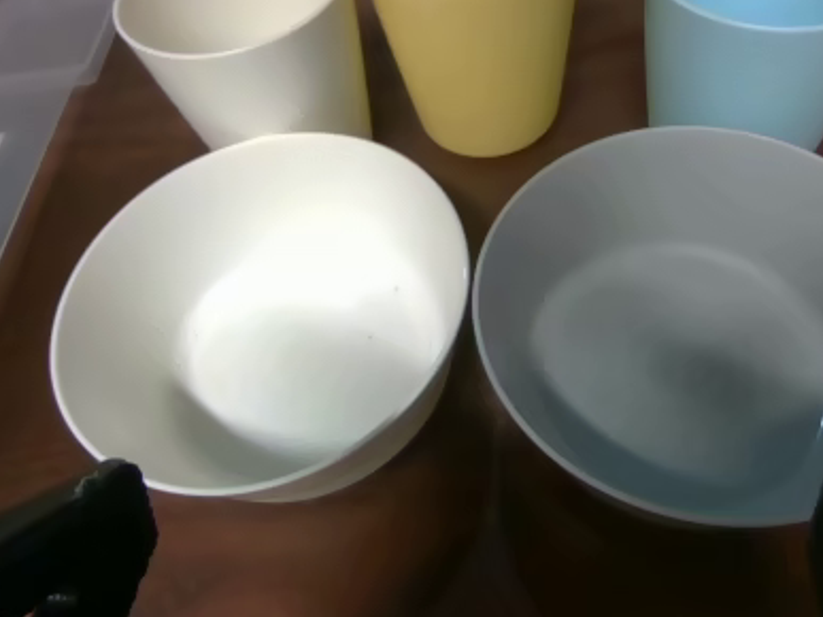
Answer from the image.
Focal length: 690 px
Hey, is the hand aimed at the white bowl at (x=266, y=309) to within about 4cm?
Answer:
No
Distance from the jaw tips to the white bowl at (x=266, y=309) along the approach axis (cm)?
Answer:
I'd say 14.8cm.
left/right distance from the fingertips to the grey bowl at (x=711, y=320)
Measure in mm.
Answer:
Maybe 78mm right.
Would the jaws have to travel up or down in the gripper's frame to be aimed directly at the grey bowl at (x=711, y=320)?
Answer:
Shift down.
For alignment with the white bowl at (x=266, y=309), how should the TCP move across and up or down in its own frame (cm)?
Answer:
Shift 7.4cm left and 4.3cm down.
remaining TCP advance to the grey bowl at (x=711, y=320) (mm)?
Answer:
127mm ahead.
